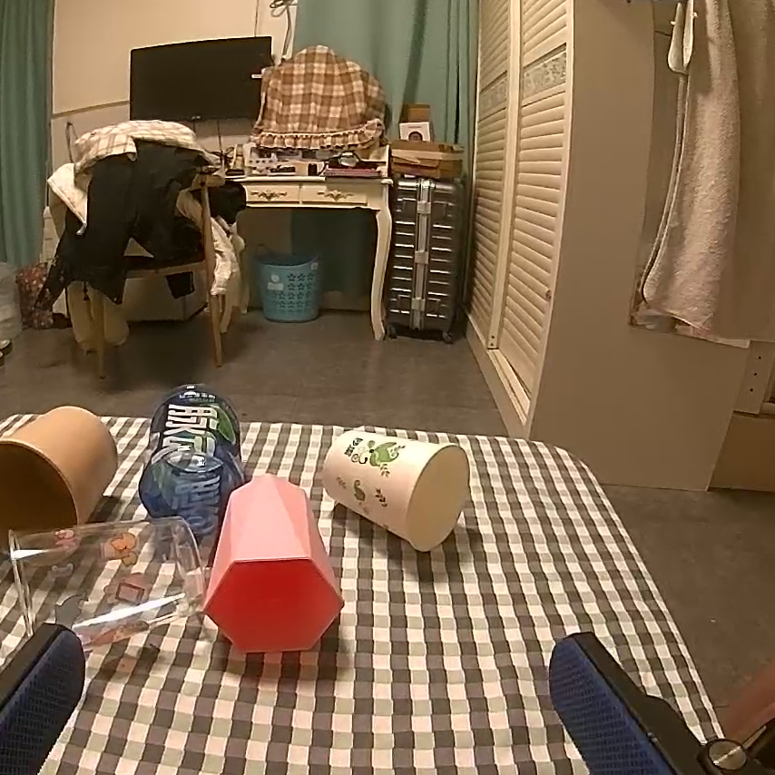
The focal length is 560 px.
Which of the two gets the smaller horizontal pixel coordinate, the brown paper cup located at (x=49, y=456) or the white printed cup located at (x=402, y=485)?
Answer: the brown paper cup
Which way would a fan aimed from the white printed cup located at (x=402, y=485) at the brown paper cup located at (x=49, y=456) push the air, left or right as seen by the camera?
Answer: left
